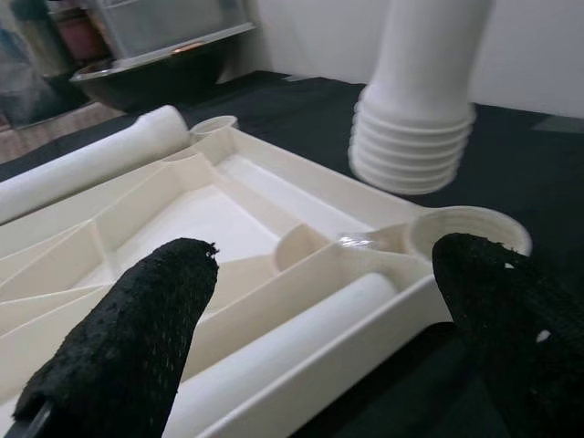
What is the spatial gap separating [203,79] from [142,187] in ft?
1.482

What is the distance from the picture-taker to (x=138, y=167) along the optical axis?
1.197 feet

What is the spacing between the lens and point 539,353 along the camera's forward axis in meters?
0.062

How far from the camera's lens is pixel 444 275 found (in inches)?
3.73

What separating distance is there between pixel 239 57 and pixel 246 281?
0.706 meters

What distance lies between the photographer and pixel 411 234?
18.2 cm

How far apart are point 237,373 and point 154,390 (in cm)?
9.0

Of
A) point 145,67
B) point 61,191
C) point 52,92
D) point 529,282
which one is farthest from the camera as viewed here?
point 52,92

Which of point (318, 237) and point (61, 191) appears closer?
point (318, 237)

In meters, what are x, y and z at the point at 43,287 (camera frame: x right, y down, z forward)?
(-0.179, 0.048, 0.266)

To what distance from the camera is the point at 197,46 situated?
0.650 meters

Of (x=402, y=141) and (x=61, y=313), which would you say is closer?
(x=402, y=141)

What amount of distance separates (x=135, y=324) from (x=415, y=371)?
0.138m

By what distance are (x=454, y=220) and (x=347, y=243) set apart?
0.183ft

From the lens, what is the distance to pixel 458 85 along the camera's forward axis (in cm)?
15.4

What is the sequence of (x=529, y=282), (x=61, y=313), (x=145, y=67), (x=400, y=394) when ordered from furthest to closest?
1. (x=145, y=67)
2. (x=61, y=313)
3. (x=400, y=394)
4. (x=529, y=282)

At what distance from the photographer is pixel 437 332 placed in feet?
0.581

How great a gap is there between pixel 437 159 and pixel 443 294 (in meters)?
0.088

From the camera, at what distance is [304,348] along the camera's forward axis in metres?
0.155

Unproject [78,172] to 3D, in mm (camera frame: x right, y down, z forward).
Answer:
(-198, -43, 341)

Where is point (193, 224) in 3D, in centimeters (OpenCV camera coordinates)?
(-8.4, 0.4, 31.2)

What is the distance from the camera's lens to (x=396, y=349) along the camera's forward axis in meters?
0.162

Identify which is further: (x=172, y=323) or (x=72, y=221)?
(x=72, y=221)
